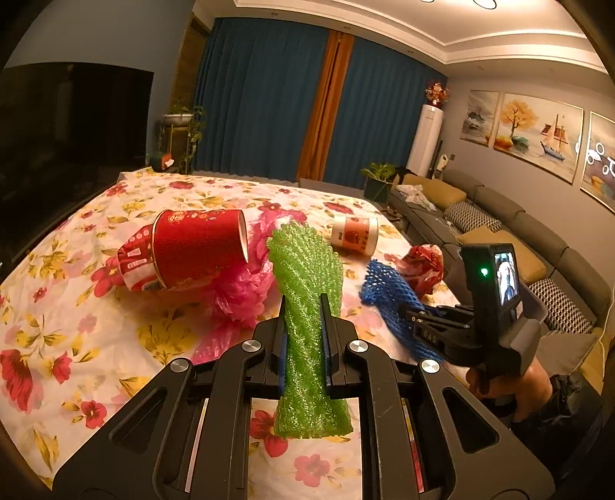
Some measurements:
Estimate how far from the lens the spot at pixel <150, 339> is. Answer in metres. Return JSON. -> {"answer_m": 0.18}
What distance separates the printed wrapper at pixel <137, 262> from the camera (metres)? Return JSON. -> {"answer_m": 0.19}
which one closer to camera, the spot at pixel <276, 136> or the spot at pixel <479, 146>? Return JSON. -> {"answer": "spot at pixel <479, 146>"}
The spot at pixel <378, 342> and the spot at pixel <414, 131>: which of them is farther from the lens? Return JSON. -> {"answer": "spot at pixel <414, 131>"}
Tell me the distance from the viewpoint to the spot at pixel <351, 49>. Answer in metres. Return JSON. -> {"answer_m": 2.35}
Quick one: depth of the spot at pixel <337, 132> (metres)? Return JSON. -> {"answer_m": 2.99}
